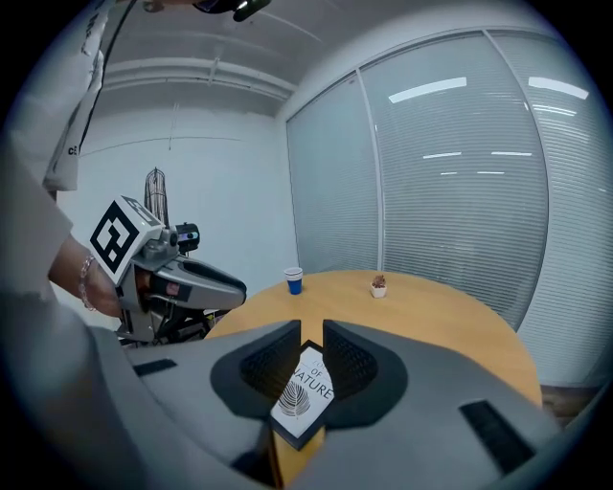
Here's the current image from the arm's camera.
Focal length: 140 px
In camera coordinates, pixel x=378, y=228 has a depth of 1.025 meters.
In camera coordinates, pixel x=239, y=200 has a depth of 1.566 meters.
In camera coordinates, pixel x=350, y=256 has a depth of 1.297 meters.
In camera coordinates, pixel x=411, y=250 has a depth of 0.882 meters.
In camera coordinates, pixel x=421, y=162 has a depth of 0.704 meters.
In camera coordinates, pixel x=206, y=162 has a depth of 1.292 meters.
